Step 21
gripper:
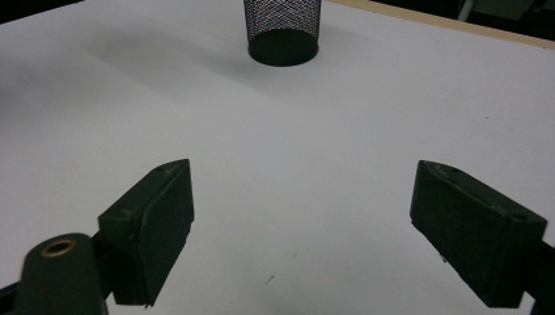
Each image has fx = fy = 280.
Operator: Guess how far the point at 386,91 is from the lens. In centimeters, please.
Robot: 27.3
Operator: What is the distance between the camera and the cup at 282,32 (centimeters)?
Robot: 28.5
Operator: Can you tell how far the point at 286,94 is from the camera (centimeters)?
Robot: 27.5
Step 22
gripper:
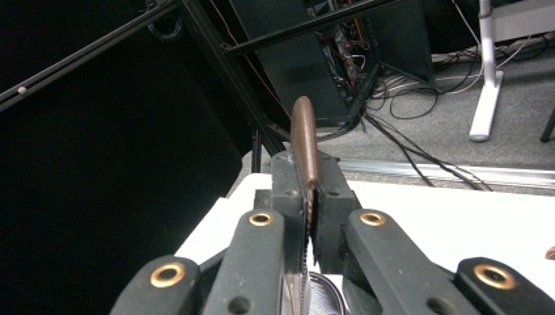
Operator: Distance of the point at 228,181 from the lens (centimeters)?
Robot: 158.8
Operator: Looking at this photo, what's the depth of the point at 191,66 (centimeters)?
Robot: 136.4
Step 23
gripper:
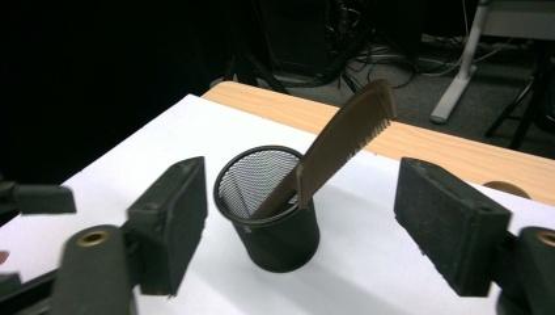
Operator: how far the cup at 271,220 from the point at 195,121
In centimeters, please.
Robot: 34.4
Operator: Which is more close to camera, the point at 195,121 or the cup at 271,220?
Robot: cup at 271,220
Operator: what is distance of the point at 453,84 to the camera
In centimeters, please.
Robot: 140.5
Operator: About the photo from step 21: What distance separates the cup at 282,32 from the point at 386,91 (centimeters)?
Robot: 11.9
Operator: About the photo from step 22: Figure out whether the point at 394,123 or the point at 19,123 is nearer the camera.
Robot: point at 19,123
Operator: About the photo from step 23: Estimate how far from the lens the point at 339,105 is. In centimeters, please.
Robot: 151.0
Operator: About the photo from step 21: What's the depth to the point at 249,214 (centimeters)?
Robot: 18.6
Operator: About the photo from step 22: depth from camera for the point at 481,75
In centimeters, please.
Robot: 149.6
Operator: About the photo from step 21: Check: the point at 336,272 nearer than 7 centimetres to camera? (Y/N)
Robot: N
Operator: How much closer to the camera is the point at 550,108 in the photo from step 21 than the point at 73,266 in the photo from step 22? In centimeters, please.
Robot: 76.5
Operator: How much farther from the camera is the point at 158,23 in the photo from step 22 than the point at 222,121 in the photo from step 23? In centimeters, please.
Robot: 70.2
